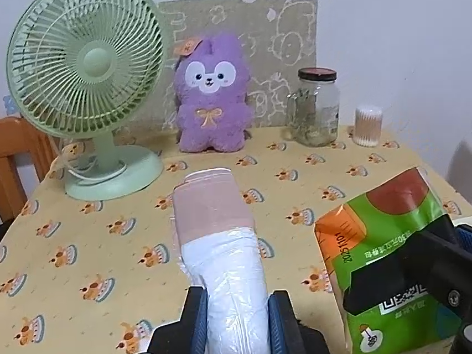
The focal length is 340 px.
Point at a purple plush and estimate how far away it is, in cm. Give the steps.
Pixel: (211, 95)
Edge pixels: (177, 94), (247, 91)
Apparent span = √((247 − 177)² + (94 − 91)²) = 70 px
True span ≈ 12.8 cm
Depth = focal length × true span / apparent span = 340 × 12.8 / 70 = 62.2 cm
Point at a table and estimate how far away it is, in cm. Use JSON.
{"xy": [98, 266], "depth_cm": 37.2}
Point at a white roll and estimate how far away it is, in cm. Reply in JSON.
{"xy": [231, 294], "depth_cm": 12.1}
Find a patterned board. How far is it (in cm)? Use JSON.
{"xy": [286, 27], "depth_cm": 61.2}
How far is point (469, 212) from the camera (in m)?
0.428
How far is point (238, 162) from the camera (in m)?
0.578
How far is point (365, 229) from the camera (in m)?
0.136
